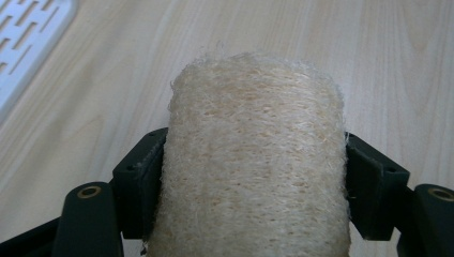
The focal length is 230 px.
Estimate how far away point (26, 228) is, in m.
0.110
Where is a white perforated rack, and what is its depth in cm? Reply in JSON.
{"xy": [35, 19], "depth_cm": 14.9}
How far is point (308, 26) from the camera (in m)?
0.149
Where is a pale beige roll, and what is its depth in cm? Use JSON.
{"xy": [254, 201], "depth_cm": 5.9}
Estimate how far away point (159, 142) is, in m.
0.082
